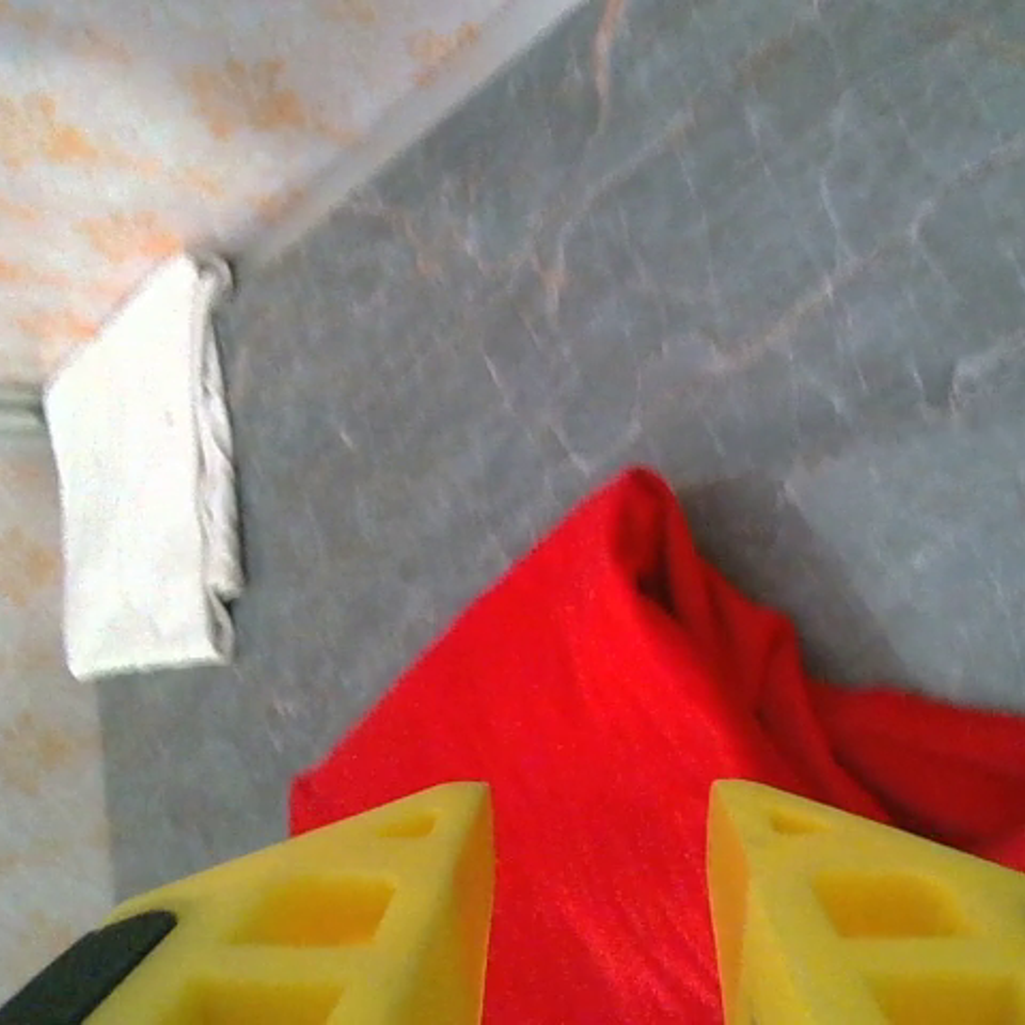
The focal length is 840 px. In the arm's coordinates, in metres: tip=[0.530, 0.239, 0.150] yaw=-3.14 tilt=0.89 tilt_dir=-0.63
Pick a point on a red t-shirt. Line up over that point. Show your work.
Red t-shirt: at (549, 684)
Spot straight below the gripper: (998, 677)
Error right in the picture ~ -0.116 m
Error up in the picture ~ -0.013 m
Picture right, in the arm's axes = (cos(yaw), sin(yaw)) = (cos(-3.14), sin(-3.14)) = (-1.000, -0.002)
Picture up, in the arm's axes = (-sin(yaw), cos(yaw)) = (0.002, -1.000)
Move = error right * picture right + error up * picture up = -0.116 * (-1.000, -0.002) + (-0.013) * (0.002, -1.000) = (0.116, 0.013) m
Goal = tip + move = (0.530, 0.239) + (0.116, 0.013) = (0.646, 0.252) m
Length of the move = sqrt(0.116**2 + 0.013**2) = 0.117 m
Lined up before the move (within 0.02 m)? 0.117 >= 0.02, so no
